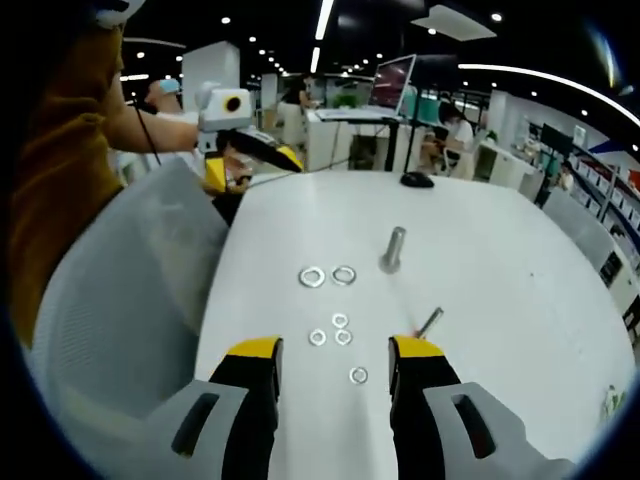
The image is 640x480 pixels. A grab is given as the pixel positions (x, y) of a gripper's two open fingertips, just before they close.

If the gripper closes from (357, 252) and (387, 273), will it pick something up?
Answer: No

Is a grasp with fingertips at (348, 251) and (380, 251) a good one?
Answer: No

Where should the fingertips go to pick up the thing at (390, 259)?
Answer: [[383, 237], [407, 259]]

